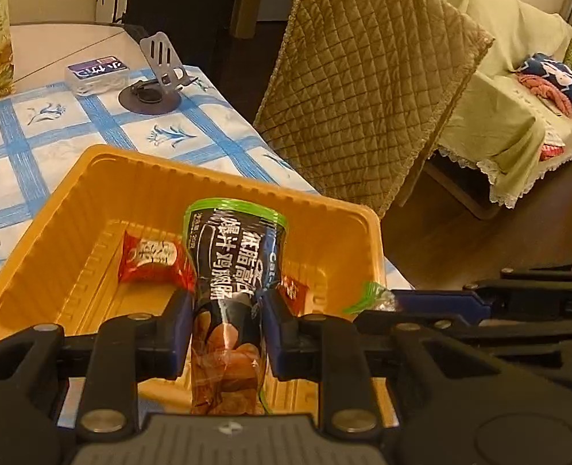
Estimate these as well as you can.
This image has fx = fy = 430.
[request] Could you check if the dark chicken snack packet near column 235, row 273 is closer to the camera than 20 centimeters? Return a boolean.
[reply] True
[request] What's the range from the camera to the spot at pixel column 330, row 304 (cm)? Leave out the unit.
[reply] 37.7
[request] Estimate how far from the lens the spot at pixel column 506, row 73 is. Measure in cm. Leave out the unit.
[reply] 228.8
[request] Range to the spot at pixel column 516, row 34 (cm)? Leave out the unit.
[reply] 216.5
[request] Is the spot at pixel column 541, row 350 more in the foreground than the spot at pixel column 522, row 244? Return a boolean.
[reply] True
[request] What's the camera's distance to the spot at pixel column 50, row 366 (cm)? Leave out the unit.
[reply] 7.7
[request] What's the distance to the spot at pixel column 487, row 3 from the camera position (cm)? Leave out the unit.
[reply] 181.2
